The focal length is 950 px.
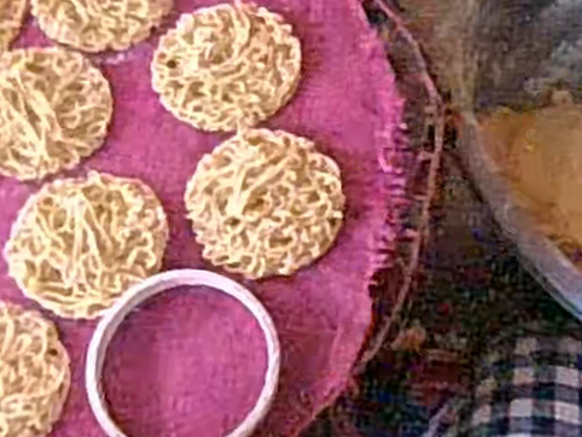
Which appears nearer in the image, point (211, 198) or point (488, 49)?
point (211, 198)

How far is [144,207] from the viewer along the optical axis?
1.555 ft

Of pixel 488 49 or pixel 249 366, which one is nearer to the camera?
pixel 249 366

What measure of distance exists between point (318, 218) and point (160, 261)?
0.08m

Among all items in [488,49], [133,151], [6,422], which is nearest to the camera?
[6,422]

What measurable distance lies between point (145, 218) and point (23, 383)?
96mm

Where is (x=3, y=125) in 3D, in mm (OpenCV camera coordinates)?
(-151, -49, 493)

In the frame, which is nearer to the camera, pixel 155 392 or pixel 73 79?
pixel 155 392

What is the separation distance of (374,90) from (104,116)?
143 millimetres

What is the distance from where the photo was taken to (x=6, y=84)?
50.2 cm

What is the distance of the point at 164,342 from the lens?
0.46m

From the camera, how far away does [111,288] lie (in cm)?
45.8

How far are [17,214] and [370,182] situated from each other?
0.18m

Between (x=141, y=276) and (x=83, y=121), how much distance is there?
0.309 feet

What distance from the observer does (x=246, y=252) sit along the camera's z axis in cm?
46.6

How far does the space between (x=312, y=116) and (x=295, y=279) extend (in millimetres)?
88

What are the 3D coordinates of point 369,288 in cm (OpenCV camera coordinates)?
(3.7, 3.2, 45.4)

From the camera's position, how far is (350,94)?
49.4cm

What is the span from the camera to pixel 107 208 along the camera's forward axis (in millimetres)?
473

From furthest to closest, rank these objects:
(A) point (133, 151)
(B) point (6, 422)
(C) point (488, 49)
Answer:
(C) point (488, 49), (A) point (133, 151), (B) point (6, 422)

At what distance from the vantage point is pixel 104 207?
47.4cm

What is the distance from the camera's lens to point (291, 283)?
45.9cm

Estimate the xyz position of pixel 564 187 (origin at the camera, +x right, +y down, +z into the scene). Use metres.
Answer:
(0.171, -0.020, 0.603)
